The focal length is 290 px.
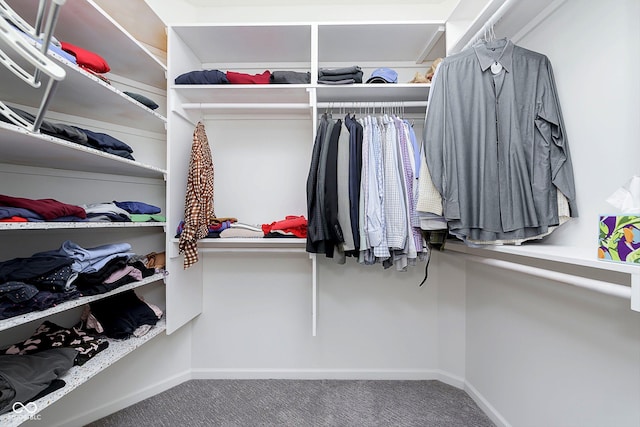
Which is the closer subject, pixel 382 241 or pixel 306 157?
pixel 382 241

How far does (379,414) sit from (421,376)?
0.51 metres

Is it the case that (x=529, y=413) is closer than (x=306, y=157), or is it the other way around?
(x=529, y=413)

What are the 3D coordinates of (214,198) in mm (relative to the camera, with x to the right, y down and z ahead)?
(-772, -110, 2094)

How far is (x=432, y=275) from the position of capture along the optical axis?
206 centimetres

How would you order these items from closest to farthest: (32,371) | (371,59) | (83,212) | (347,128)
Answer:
1. (32,371)
2. (83,212)
3. (347,128)
4. (371,59)

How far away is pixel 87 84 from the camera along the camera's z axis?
126 centimetres

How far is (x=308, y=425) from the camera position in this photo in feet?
5.25

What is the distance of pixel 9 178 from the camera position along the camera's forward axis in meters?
1.36

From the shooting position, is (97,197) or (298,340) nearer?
(97,197)

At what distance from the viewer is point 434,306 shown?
2057mm

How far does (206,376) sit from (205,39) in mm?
2295

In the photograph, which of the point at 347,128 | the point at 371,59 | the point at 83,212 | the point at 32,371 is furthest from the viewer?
the point at 371,59

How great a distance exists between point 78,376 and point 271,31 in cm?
197

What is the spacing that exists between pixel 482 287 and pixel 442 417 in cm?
79

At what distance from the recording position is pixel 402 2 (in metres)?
2.06

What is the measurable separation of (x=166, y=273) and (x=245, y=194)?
0.73 meters

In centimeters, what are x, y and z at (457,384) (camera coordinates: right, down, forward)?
(93, 115, 193)

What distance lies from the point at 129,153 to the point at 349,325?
1.74m

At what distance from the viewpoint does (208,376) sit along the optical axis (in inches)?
80.8

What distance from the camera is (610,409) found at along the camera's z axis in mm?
1003

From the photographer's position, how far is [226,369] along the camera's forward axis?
2.06 m

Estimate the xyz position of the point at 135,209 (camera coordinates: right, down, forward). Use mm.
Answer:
(-1013, -22, 1569)
